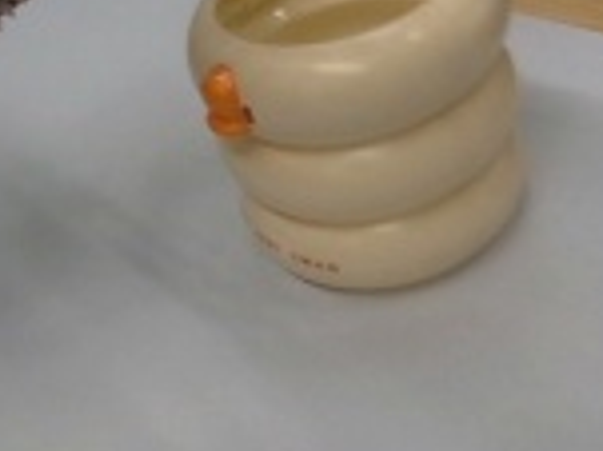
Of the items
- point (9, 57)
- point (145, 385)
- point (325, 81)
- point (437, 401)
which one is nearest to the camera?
point (325, 81)

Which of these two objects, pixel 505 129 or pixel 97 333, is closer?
pixel 505 129

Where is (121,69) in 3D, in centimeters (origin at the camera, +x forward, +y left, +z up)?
(45.9, 9.8, 8.4)

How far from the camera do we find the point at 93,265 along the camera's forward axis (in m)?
0.348

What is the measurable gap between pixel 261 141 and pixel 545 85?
15.2cm

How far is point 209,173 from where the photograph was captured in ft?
1.230

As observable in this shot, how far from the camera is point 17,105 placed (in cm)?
45.7

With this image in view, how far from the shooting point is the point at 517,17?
408mm

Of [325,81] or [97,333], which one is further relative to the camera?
[97,333]

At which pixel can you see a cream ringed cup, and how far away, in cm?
(365, 101), 24.1 cm

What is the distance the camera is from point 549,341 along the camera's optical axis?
0.274 meters

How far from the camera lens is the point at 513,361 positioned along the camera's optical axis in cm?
27.2

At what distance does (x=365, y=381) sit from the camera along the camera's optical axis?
0.914 feet

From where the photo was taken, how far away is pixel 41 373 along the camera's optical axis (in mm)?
311

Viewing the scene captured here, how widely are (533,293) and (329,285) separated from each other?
68 mm

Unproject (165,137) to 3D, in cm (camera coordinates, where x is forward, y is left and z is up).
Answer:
(40.3, 6.4, 4.1)

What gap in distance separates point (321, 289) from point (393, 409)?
5.7 centimetres
